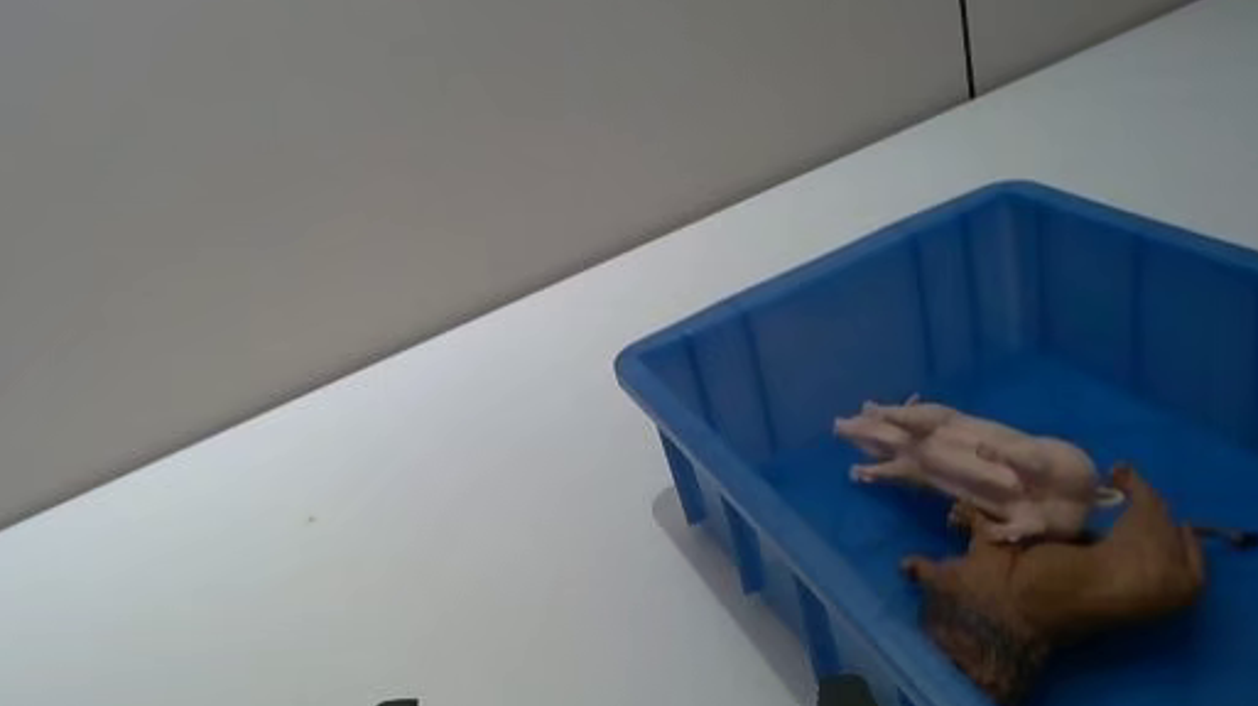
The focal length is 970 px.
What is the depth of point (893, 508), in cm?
33.4
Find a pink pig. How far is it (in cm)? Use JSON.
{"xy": [1036, 484], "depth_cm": 27.7}
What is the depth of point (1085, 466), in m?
0.27
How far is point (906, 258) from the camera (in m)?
0.36
